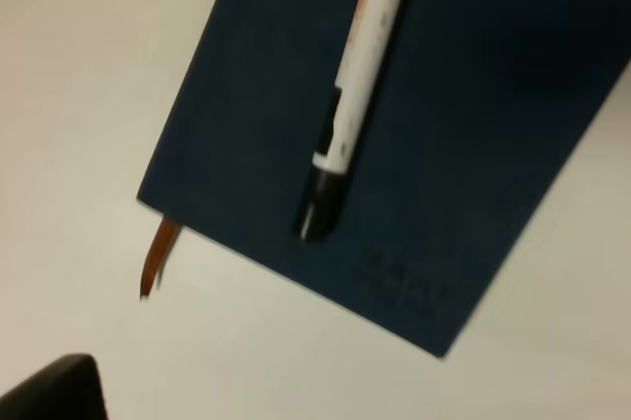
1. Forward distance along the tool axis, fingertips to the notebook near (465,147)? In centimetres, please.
16.7
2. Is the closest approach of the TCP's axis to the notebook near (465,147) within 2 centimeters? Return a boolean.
false
